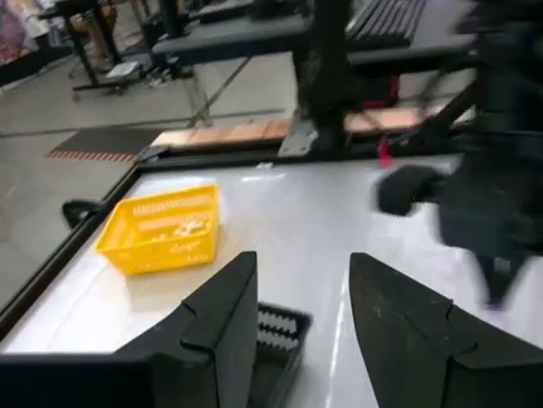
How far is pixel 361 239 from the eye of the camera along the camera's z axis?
1.665 ft

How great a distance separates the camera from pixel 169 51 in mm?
1024

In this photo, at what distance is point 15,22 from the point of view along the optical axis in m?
5.212

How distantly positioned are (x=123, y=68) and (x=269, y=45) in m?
3.954

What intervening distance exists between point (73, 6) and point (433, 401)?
456.5 cm

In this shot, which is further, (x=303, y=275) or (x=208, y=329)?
(x=303, y=275)

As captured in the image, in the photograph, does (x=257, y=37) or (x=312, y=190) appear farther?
(x=257, y=37)

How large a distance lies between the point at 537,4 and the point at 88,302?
53.3cm

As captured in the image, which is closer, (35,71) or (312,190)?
(312,190)

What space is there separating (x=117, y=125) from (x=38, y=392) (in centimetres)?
376.8

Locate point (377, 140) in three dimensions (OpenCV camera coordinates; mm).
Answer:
(174, -104, 668)

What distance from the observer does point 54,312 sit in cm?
51.3

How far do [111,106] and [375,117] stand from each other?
3.730m

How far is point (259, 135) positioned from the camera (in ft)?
2.590

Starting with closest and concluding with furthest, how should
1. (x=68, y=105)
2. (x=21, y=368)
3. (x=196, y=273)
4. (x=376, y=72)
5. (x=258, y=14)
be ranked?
(x=21, y=368), (x=196, y=273), (x=376, y=72), (x=258, y=14), (x=68, y=105)

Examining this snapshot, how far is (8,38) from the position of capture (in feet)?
17.020

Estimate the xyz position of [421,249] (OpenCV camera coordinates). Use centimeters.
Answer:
(17.5, 5.3, 47.5)

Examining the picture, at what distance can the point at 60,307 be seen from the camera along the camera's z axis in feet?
1.698

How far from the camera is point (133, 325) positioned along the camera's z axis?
47.0 centimetres

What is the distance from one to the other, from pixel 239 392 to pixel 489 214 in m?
0.193

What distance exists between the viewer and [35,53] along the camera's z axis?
5.447 m

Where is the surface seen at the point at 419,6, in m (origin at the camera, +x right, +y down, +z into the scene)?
(0.385, -0.514, 1.053)

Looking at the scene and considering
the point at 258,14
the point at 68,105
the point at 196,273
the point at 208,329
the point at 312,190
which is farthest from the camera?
the point at 68,105
